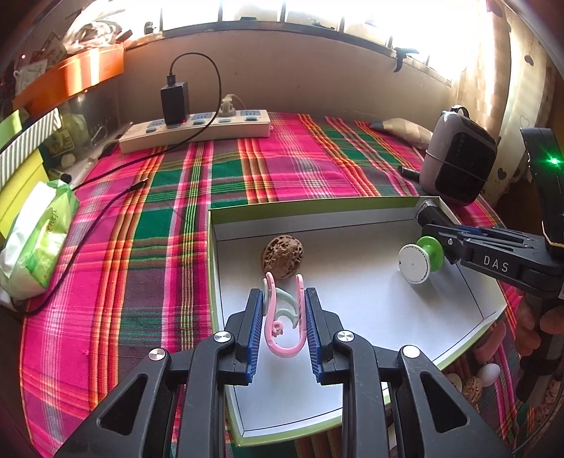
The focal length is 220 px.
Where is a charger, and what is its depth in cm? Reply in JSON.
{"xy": [175, 100], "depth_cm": 25.2}
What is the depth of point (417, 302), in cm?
15.2
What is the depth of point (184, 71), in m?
0.339
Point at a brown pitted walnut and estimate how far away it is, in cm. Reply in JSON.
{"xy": [282, 255], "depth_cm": 13.8}
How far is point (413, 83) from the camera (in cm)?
40.1
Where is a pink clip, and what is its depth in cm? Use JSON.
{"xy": [273, 328], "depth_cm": 10.6}
